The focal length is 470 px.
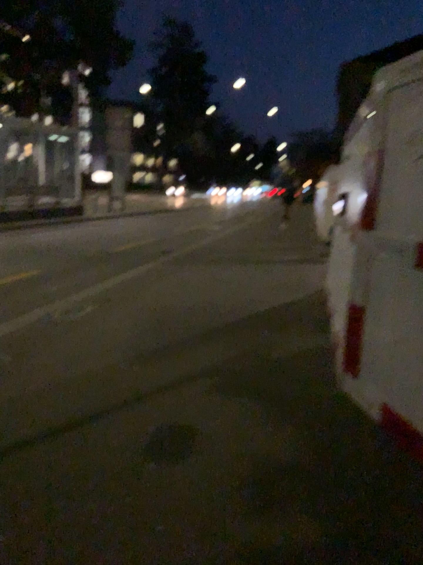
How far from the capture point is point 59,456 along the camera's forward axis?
2346mm

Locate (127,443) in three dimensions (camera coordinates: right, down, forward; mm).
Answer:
(-435, 877, 2486)

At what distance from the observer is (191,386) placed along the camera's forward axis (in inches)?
129

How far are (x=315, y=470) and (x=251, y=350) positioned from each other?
1.74 m

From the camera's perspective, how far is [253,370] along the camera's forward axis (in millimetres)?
3605

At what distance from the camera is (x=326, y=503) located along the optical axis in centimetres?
209

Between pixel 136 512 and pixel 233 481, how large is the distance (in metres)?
0.48

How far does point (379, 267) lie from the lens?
2945mm

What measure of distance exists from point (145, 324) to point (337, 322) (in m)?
1.83

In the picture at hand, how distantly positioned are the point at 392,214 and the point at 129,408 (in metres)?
1.97

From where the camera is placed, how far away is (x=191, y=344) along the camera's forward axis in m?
4.13

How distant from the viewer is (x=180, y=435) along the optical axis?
261 cm

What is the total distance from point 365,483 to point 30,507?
1.51 metres

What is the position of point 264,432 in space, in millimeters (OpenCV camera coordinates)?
(305, 885, 2688)

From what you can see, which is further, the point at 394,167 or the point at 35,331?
the point at 35,331

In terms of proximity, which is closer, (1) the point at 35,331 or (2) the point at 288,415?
(2) the point at 288,415

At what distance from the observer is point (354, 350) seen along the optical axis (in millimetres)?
3295

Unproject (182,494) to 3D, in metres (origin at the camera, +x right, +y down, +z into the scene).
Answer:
(-0.12, 0.97, 2.11)

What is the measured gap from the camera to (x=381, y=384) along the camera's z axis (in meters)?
2.90

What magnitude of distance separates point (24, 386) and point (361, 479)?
2.15 m
